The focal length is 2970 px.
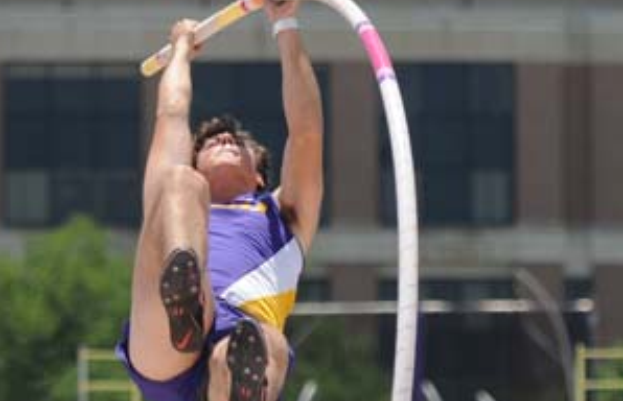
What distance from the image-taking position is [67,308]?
64383mm

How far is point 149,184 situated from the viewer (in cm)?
1054

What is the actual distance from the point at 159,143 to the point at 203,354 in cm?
78

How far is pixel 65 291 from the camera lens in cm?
6476

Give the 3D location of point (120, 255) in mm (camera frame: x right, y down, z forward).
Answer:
(-4866, 1409, 75463)

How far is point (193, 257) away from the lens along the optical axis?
1030cm

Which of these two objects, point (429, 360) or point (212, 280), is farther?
point (429, 360)

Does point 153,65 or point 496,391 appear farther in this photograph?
point 496,391

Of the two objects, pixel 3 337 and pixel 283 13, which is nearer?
pixel 283 13

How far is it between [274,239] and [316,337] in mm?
54998

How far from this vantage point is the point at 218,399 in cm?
1040

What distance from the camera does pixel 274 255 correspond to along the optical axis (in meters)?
11.2

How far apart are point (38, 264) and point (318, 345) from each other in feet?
21.5

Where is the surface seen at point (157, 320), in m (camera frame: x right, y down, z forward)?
(-0.54, 0.42, 10.41)

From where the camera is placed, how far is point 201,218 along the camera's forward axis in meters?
10.5

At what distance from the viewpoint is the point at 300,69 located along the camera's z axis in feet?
38.4

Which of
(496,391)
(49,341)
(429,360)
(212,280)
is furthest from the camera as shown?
(429,360)

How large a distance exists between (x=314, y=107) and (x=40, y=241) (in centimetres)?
5754

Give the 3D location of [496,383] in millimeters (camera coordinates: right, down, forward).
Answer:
(4550, 4500, 73165)

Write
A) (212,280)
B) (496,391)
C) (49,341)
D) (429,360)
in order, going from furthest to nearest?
(429,360) → (49,341) → (496,391) → (212,280)

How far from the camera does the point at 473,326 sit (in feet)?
256

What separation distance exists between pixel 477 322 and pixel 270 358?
2651 inches

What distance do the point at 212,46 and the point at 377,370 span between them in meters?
15.2
